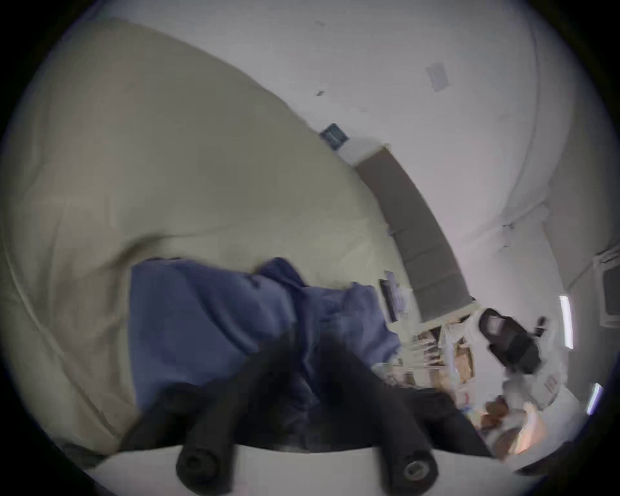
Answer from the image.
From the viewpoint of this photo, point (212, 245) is 17.4cm away.
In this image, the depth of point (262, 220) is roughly 25.3cm.
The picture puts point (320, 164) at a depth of 62.2cm.
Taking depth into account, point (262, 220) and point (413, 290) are 82.2cm apart.
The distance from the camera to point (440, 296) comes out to 70.6cm.
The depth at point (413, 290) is 78.8cm.
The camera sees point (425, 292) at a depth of 75.4cm.
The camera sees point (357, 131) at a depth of 106.0cm.
